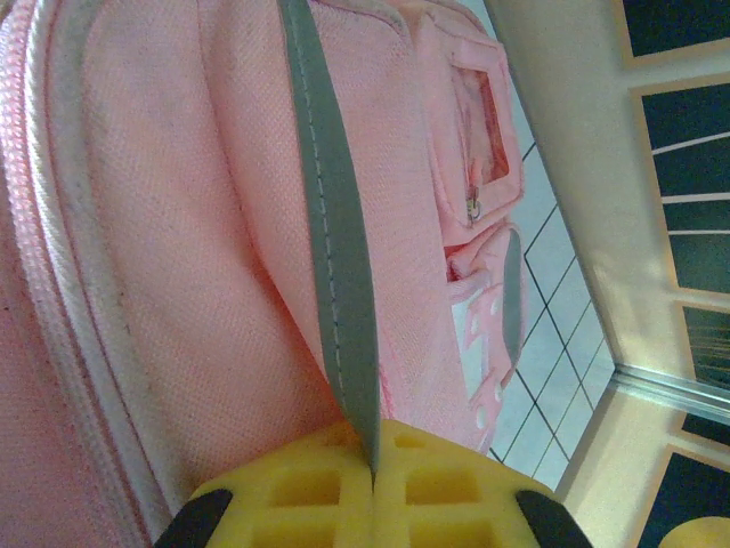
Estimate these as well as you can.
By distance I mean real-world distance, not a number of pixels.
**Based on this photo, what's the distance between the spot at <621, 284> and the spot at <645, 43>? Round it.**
Estimated: 38 centimetres.

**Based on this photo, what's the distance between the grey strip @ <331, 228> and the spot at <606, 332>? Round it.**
Estimated: 81 centimetres.

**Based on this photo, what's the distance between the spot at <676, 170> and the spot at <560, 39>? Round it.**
Estimated: 20 centimetres.

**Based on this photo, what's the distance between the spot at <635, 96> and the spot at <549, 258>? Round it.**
Estimated: 22 centimetres.

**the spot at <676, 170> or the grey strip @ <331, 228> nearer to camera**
It's the grey strip @ <331, 228>.

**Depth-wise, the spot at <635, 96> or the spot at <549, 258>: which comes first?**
Looks like the spot at <635, 96>.

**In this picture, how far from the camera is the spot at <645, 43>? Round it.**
Roughly 43 centimetres from the viewpoint.

